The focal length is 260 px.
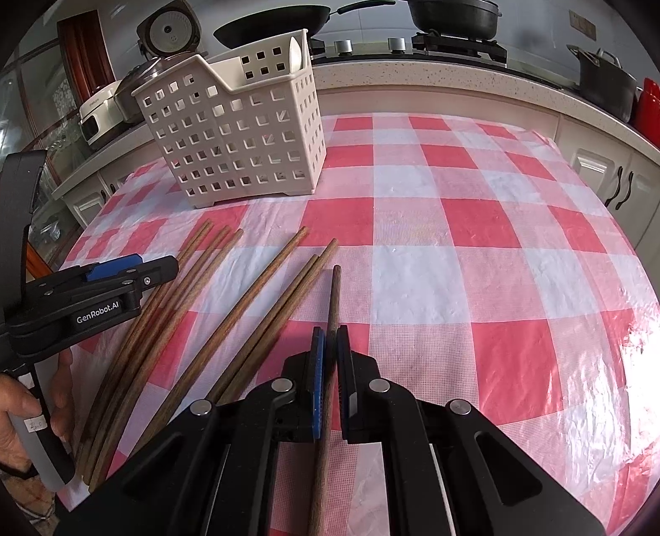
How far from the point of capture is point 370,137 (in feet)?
0.97

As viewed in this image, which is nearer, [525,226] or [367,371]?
[367,371]

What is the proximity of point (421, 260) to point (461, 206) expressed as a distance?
71 millimetres

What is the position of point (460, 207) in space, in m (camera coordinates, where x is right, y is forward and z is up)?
(0.105, 0.187, 0.049)

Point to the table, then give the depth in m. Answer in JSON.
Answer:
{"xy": [474, 230], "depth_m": 0.168}

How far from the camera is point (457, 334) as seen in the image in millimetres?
122

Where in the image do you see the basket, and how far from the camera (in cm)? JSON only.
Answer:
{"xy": [236, 138], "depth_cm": 18.2}

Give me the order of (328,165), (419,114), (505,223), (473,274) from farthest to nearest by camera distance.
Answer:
(419,114), (328,165), (505,223), (473,274)

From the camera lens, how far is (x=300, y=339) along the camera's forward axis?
13.5cm

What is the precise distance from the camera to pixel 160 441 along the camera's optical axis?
0.05 m

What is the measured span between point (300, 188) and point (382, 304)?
13.1 cm

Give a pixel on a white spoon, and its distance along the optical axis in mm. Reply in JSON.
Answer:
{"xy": [295, 53], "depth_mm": 158}

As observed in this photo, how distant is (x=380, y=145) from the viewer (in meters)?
0.28

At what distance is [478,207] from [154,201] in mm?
387

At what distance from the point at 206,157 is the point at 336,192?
12.3 centimetres

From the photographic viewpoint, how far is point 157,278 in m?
0.15

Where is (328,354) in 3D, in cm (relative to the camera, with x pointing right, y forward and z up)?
(0.0, 11.8, -4.1)

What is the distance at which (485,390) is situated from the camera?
0.10 m

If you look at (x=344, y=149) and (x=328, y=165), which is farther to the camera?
(x=344, y=149)

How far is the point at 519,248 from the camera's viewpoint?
0.15m
